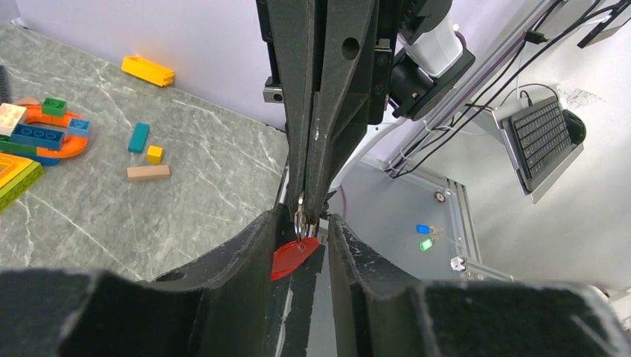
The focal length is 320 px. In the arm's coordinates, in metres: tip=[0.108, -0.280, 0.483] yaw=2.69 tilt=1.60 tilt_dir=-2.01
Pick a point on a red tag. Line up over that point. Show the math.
Red tag: at (292, 256)
Going straight down, the gripper lands at: (301, 218)
Error right in the image ~ 0.003 m
Error up in the image ~ -0.011 m
Image right, in the arm's axes = (cos(yaw), sin(yaw)) = (cos(2.69), sin(2.69)) = (-0.900, 0.436)
Image up, in the arm's axes = (-sin(yaw), cos(yaw)) = (-0.436, -0.900)
Move = error right * image right + error up * image up = 0.003 * (-0.900, 0.436) + (-0.011) * (-0.436, -0.900) = (0.002, 0.011) m
Goal = tip + move = (0.108, -0.280) + (0.002, 0.011) = (0.110, -0.269) m
Distance to move = sqrt(0.002**2 + 0.011**2) = 0.011 m
Already lined up (within 0.02 m)? 0.011 < 0.02, so yes
